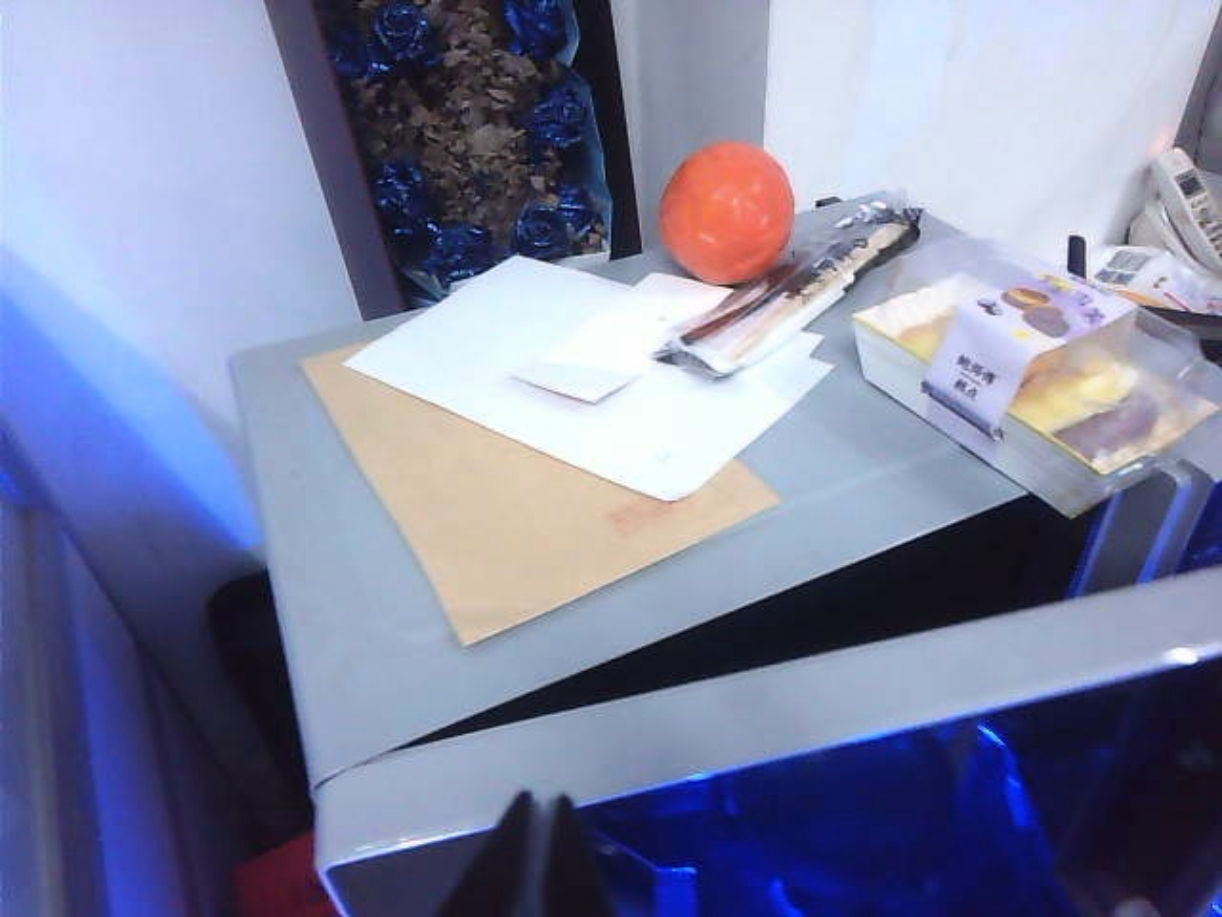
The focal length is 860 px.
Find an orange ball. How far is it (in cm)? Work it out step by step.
Location: (728, 201)
Edge pixels: (726, 142), (726, 281)
Span in pixels = 281 − 142 = 139 px
True span ≈ 7.5 cm
Distance = focal length × true span / span in pixels = 860 × 7.5 / 139 = 46.4 cm
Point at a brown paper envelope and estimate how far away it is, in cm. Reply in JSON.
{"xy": [516, 533], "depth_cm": 35.5}
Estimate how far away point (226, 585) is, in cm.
88.0
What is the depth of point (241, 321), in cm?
75.9
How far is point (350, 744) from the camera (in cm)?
28.5
